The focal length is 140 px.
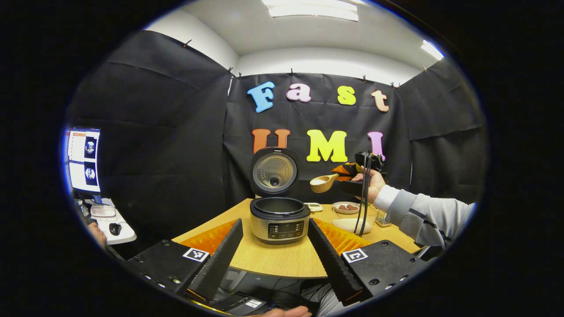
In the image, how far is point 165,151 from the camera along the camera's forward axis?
0.646 metres

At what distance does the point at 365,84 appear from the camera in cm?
104.6

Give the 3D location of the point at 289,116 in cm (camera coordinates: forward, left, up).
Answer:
(113.1, -6.3, 42.2)

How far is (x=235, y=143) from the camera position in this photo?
111.8cm

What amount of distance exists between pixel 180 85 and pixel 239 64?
1.443 metres

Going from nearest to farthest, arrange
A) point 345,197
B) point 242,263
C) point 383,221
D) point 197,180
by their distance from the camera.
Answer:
point 242,263, point 383,221, point 197,180, point 345,197

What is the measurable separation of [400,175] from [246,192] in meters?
1.424

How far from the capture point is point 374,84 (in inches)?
40.47

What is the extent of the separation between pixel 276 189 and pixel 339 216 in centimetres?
42.1

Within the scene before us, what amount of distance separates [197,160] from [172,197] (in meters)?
0.355

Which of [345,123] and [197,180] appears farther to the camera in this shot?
[345,123]

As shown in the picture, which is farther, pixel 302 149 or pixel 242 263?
pixel 302 149

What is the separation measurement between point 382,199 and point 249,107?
1.224 metres

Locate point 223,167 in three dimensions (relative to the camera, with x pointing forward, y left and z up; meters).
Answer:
(1.115, 0.496, -0.072)

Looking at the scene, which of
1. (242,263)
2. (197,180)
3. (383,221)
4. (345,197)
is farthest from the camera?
(345,197)

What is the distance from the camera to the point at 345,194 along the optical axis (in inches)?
41.48

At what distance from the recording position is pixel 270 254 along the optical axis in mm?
339

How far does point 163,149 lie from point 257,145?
0.724 m

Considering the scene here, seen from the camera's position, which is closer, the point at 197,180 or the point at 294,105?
the point at 197,180

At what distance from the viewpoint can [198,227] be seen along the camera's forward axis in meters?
0.419

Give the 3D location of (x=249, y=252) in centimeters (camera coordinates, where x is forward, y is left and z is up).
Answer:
(34.0, 10.0, -32.6)

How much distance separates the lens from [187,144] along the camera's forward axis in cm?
80.1

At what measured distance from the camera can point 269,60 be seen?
157.2 cm
